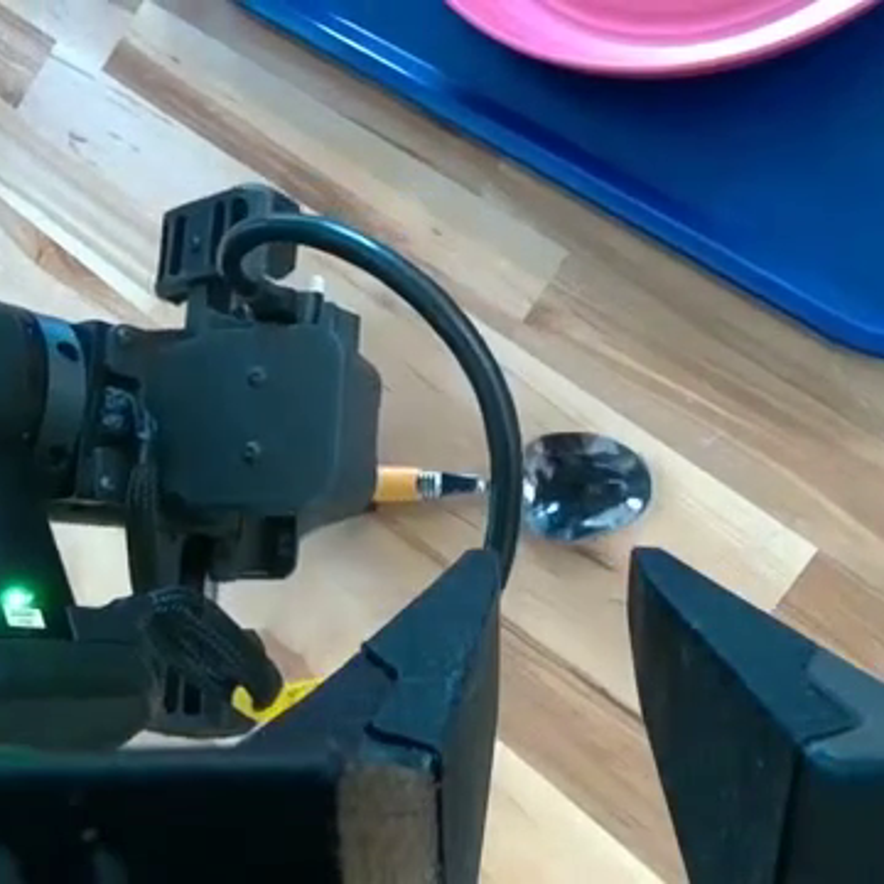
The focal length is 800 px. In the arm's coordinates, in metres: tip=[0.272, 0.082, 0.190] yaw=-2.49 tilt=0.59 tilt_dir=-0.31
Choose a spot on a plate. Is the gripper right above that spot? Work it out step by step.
Plate: pixel (615, 38)
Spot straight below the gripper: (719, 551)
Gap right in the picture ≈ -0.031 m
Gap up in the picture ≈ 0.201 m
Picture right, in the arm's axes = (cos(yaw), sin(yaw)) = (cos(-2.49), sin(-2.49)) = (-0.795, -0.606)
Picture up, in the arm's axes = (-sin(yaw), cos(yaw)) = (0.606, -0.795)
Move = gap right * picture right + gap up * picture up = -0.031 * (-0.795, -0.606) + 0.201 * (0.606, -0.795) = (0.146, -0.141) m
Goal = tip + move = (0.272, 0.082) + (0.146, -0.141) = (0.418, -0.059) m
Length of the move = sqrt(0.146^2 + (-0.141)^2) = 0.203 m
Lined up (within 0.02 m)? 0.203 >= 0.02, so no
